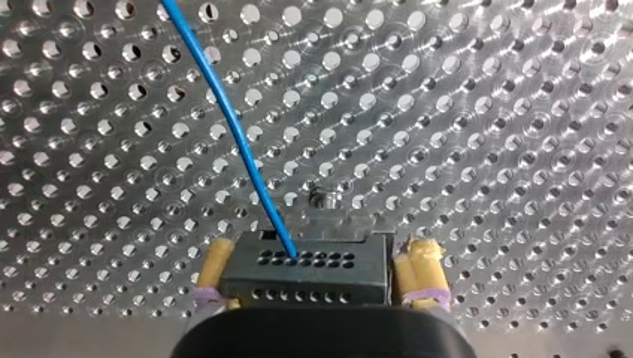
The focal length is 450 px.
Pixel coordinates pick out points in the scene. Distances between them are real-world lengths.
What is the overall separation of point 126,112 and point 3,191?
0.094m

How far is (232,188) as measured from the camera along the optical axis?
0.259m

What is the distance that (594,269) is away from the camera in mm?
282

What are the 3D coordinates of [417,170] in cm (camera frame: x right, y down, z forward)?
(5.6, -1.2, 25.3)

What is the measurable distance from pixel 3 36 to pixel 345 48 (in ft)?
0.559

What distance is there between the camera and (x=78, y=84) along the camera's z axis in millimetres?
233

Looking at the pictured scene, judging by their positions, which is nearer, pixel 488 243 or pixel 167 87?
pixel 167 87

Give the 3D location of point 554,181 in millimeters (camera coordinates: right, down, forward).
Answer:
(133, -6, 254)

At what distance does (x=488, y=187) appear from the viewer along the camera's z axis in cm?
25.7

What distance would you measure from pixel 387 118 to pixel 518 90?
6.8 cm

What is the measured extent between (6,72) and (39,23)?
3.4cm

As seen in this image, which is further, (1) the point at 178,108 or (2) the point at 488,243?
(2) the point at 488,243

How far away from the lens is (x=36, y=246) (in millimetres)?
281

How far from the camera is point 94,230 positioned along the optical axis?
274 mm

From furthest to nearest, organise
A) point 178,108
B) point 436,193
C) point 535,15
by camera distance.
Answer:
point 436,193 > point 178,108 > point 535,15

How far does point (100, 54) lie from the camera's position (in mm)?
227

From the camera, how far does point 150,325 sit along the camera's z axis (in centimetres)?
30.8

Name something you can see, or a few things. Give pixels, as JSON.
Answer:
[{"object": "blue cable", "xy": [230, 121]}, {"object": "black connector", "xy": [305, 269]}]
